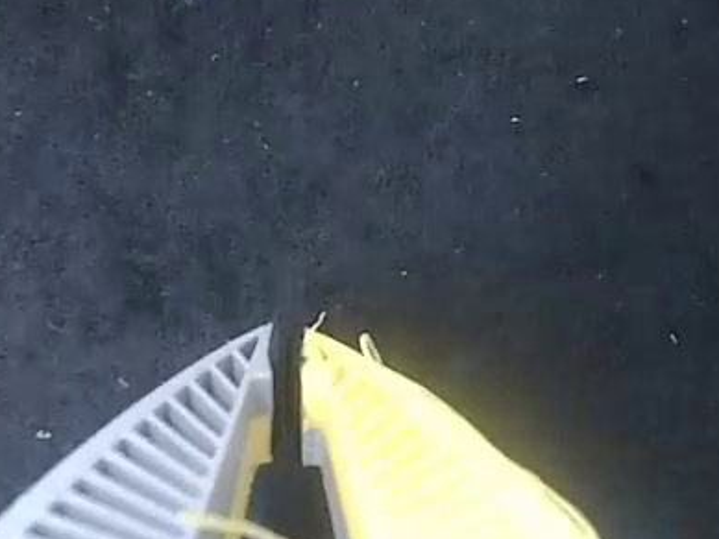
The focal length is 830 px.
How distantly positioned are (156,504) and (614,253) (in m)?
0.088

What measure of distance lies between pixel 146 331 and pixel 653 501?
0.089 m

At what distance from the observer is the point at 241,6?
0.159 meters

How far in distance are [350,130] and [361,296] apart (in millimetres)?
29

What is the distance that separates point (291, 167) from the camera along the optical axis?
0.477ft

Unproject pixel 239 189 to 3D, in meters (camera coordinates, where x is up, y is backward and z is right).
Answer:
(0.014, -0.146, -0.021)

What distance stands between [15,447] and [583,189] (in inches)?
4.17

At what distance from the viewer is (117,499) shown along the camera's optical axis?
0.095 metres

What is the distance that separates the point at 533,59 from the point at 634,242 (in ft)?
0.126

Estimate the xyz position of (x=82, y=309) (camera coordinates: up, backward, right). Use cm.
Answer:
(-0.7, -14.5, -4.7)

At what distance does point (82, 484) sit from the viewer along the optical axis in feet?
0.320

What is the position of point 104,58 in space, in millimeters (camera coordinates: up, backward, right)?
(39, -154, -47)

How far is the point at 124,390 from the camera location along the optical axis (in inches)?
5.62

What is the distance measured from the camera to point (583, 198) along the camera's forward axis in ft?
0.477

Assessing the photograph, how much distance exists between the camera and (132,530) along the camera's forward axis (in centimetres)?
9.1

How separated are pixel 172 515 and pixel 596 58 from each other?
10.9cm

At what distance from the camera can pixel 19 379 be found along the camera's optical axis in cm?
14.5

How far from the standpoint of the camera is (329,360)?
0.126 meters
